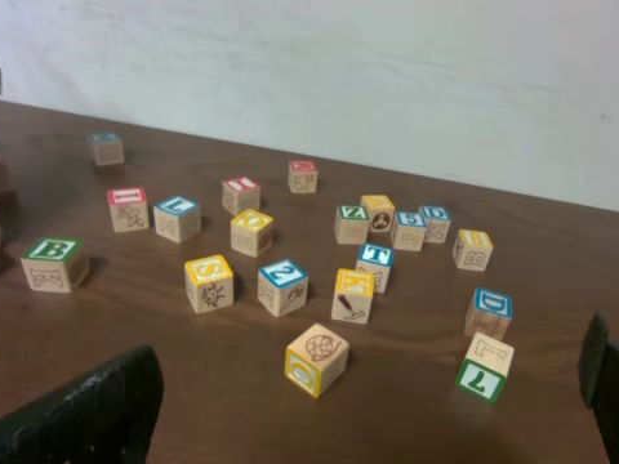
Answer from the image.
Approach-axis distance from fingertips to the block at (319, 348), please. Use a full sentence.
Answer: Counting only the direction the gripper points, the block at (319, 348) is ahead of the jaw tips by 145 mm.
left or right for the block at (319, 348)
Use a full sentence.
Answer: With the gripper as reference, the block at (319, 348) sits to the left.
